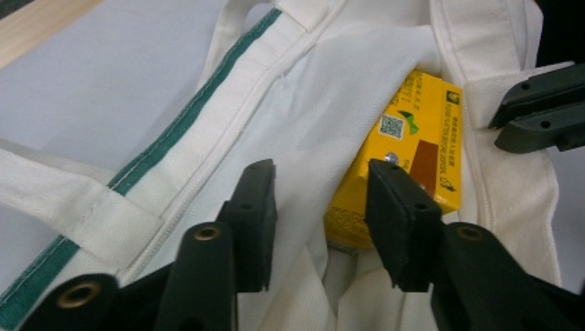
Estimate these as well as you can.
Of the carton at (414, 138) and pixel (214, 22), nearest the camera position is the carton at (414, 138).
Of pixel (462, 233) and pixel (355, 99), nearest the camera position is pixel (462, 233).
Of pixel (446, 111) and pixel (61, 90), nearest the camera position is pixel (446, 111).
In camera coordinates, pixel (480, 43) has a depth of 15 centimeters.
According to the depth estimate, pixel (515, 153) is 14 centimeters from the camera.
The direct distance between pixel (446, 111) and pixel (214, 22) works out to 25 centimeters.
